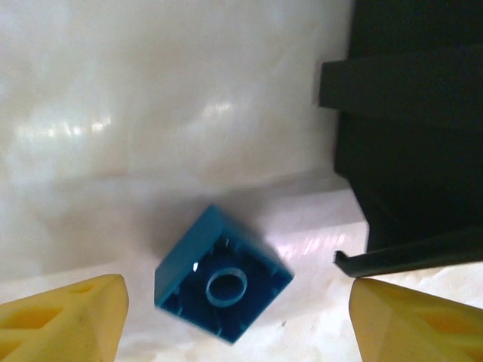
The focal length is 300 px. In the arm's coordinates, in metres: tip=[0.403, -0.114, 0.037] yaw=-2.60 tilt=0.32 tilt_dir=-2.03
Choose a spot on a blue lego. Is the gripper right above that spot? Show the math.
Blue lego: pixel (223, 283)
Spot straight below the gripper: (238, 289)
Gap right in the image ≈ -0.005 m
Gap up in the image ≈ 0.002 m
Image right, in the arm's axes = (cos(yaw), sin(yaw)) = (cos(-2.60), sin(-2.60)) = (-0.857, -0.516)
Image up, in the arm's axes = (-sin(yaw), cos(yaw)) = (0.516, -0.857)
Move = gap right · image right + gap up · image up = -0.005 · (-0.857, -0.516) + 0.002 · (0.516, -0.857) = (0.005, 0.001) m
Target = tip + move = (0.403, -0.114) + (0.005, 0.001) = (0.408, -0.113) m
Distance to move = √(0.005² + 0.001²) = 0.005 m
Lined up (within 0.02 m)? 0.005 < 0.02, so yes
